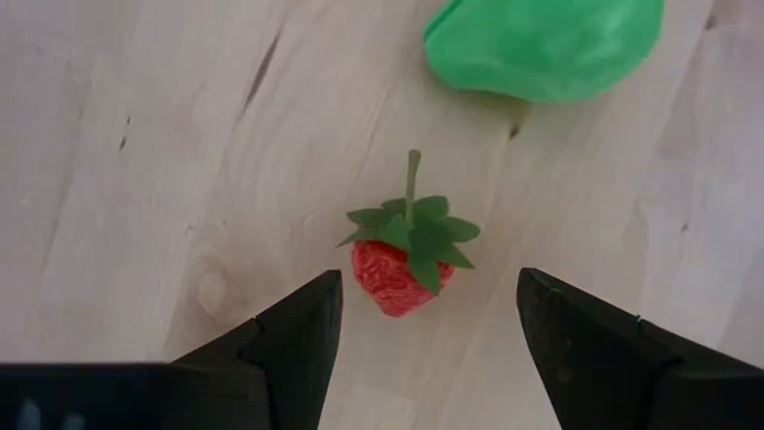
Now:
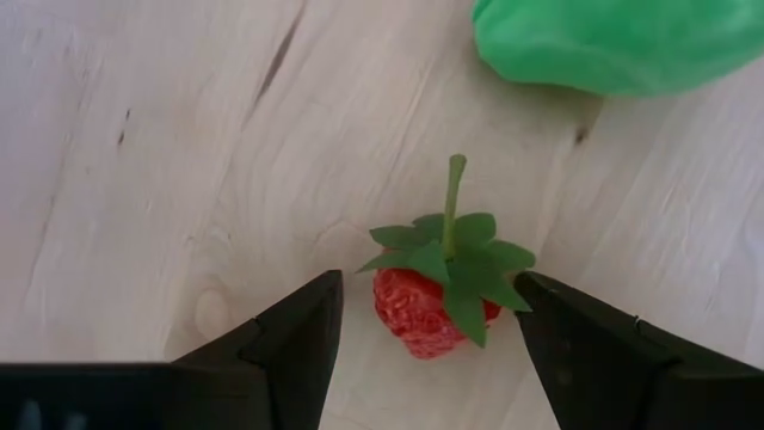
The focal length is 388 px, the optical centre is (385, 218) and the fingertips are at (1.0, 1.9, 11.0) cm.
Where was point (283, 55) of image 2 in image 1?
[266, 68]
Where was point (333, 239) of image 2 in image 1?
[316, 221]
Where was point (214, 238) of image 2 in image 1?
[211, 226]
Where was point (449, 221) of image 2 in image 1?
[410, 202]
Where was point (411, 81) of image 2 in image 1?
[376, 90]
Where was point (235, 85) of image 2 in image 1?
[225, 93]
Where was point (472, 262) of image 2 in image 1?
[428, 233]
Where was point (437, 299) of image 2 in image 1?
[403, 263]
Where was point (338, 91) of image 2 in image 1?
[314, 98]
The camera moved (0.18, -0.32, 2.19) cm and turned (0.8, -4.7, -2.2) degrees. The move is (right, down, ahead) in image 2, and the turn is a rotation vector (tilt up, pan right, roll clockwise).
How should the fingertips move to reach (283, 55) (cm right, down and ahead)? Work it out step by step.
Same point in image 1: (266, 68)
Lens distortion: small
Corrected for the turn = (266, 68) rotated by (-0.8, 4.7, 2.2) degrees = (306, 73)
Parallax in x = 306 - 283 = 23 px
Pixels from centre = 306 - 385 = -79 px
Depth = (focal length × move right - pixels from centre × move ahead) / parallax = (388 × 0.18 - (-79) × 2.19) / 23 = (69.84 - (-173.01)) / 23 = 242.85 / 23 = 10.6 cm
Right of the camera = (x - centre x) × depth / focal length = (283 - 385) × 10.6 / 388 = -2.8 cm
Down from the camera = (y - centre y) × depth / focal length = (55 - 218) × 10.6 / 388 = -4.5 cm
From the fingertips = (right, down, depth) - fingertips = (-2.8, -4.5, 10.6) - (1.0, 1.9, 11.0) = (-3.8, -6.4, -0.4) cm
Would the fingertips close on that exact spot? no
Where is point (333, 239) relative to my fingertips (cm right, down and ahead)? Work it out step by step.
Same point in image 1: (316, 221)
Lens distortion: small
Corrected for the turn = (316, 221) rotated by (-0.8, 4.7, 2.2) degrees = (348, 224)
Parallax in x = 348 - 333 = 15 px
Pixels from centre = 348 - 385 = -37 px
Depth = (focal length × move right - pixels from centre × move ahead) / parallax = (388 × 0.18 - (-37) × 2.19) / 15 = (69.84 - (-81.03)) / 15 = 150.87 / 15 = 10.1 cm
Right of the camera = (x - centre x) × depth / focal length = (333 - 385) × 10.1 / 388 = -1.4 cm
Down from the camera = (y - centre y) × depth / focal length = (239 - 218) × 10.1 / 388 = 0.5 cm
From the fingertips = (right, down, depth) - fingertips = (-1.4, 0.5, 10.1) - (1.0, 1.9, 11.0) = (-2.4, -1.4, -0.9) cm
Would the fingertips close on that exact spot? maybe
